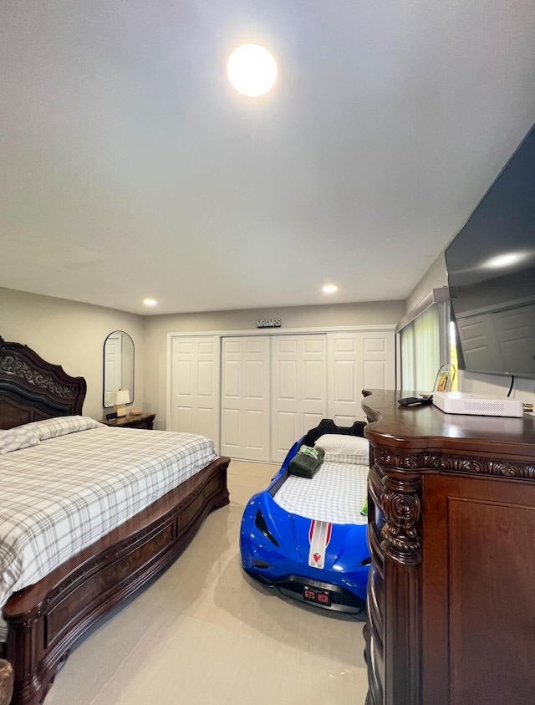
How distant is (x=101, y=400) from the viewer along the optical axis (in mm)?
4520

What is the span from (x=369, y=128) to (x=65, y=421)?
412 centimetres

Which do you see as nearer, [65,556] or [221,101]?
[221,101]

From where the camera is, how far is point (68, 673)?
1429 millimetres

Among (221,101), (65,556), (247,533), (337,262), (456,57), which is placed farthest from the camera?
(337,262)

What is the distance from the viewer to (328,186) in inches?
55.9

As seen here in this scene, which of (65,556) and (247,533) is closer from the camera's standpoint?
(65,556)

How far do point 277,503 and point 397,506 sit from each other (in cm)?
193

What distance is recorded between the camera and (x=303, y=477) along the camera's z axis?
286 cm

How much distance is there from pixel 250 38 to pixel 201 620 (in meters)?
2.66

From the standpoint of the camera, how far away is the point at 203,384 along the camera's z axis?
500cm

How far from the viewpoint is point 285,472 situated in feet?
9.46

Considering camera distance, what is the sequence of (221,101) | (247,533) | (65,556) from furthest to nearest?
(247,533), (65,556), (221,101)

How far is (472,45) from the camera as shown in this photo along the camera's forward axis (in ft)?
2.48

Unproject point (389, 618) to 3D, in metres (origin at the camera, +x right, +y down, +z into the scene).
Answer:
(0.26, 0.57, 0.61)

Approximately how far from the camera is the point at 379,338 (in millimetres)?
4168

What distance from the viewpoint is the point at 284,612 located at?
1.81 meters

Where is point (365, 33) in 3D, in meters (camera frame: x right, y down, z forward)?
(0.25, -0.82, 0.74)

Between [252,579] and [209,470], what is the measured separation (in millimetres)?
1153

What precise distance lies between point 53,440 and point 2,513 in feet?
6.22

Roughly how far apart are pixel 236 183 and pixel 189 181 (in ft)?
0.74

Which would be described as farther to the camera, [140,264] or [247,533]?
[140,264]

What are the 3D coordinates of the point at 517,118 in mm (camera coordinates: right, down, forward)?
(876, -819, 1004)
